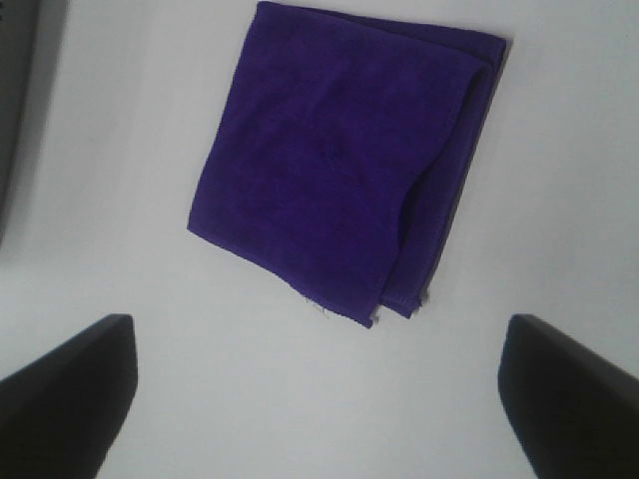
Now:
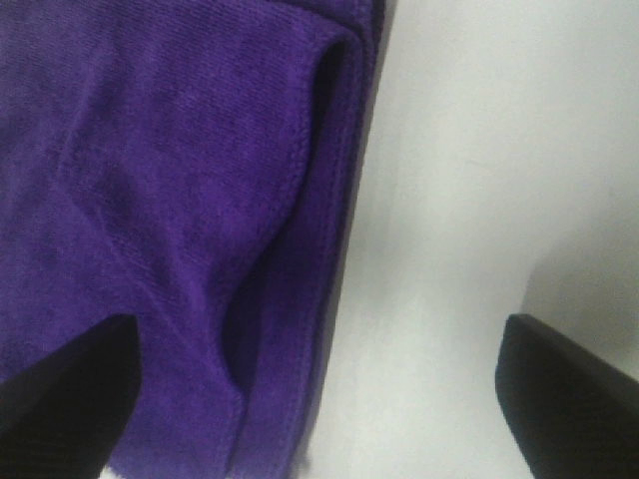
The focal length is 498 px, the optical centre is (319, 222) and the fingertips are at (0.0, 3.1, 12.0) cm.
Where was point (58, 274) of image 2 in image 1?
[286, 182]
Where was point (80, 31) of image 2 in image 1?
[327, 51]
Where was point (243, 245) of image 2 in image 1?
[414, 166]
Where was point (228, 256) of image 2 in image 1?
[405, 171]
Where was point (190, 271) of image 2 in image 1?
[380, 180]
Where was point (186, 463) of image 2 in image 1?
[358, 287]
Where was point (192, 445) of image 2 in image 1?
[363, 277]
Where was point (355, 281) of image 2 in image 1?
[471, 189]
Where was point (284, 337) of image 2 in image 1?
[426, 219]
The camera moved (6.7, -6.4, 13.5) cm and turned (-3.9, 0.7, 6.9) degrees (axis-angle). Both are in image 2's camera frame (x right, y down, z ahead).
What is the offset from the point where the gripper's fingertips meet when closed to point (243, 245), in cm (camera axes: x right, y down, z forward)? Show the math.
Same point in image 1: (414, 166)
Lens distortion: small
Without the rotation = (414, 166) rotated by (3.9, -0.7, -6.9) degrees = (399, 121)
Disparity in x = 399 - 243 = 156 px
Pixels from centre = 399 - 319 = 80 px
Depth = (focal length * move right - pixels from centre * move ahead) / disparity = (498 * 6.7 - 80 * 13.5) / 156 = (3336.6 - 1080) / 156 = 2256.6 / 156 = 14.5 cm
Right of the camera = (x - centre x) * depth / focal length = (243 - 319) * 14.5 / 498 = -2.2 cm
Down from the camera = (y - centre y) * depth / focal length = (245 - 222) * 14.5 / 498 = 0.7 cm
From the fingertips = (right, down, depth) - fingertips = (-2.2, 0.7, 14.5) - (0.0, 3.1, 12.0) = (-2.2, -2.4, 2.5) cm
Between the fingers? no
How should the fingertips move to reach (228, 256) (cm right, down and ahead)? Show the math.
Same point in image 1: (405, 171)
Lens distortion: small
Without the rotation = (405, 171) rotated by (3.9, -0.7, -6.9) degrees = (391, 127)
Disparity in x = 391 - 228 = 163 px
Pixels from centre = 391 - 319 = 72 px
Depth = (focal length * move right - pixels from centre * move ahead) / disparity = (498 * 6.7 - 72 * 13.5) / 163 = (3336.6 - 972) / 163 = 2364.6 / 163 = 14.5 cm
Right of the camera = (x - centre x) * depth / focal length = (228 - 319) * 14.5 / 498 = -2.6 cm
Down from the camera = (y - centre y) * depth / focal length = (256 - 222) * 14.5 / 498 = 1.0 cm
From the fingertips = (right, down, depth) - fingertips = (-2.6, 1.0, 14.5) - (0.0, 3.1, 12.0) = (-2.6, -2.1, 2.5) cm
Between the fingers? no
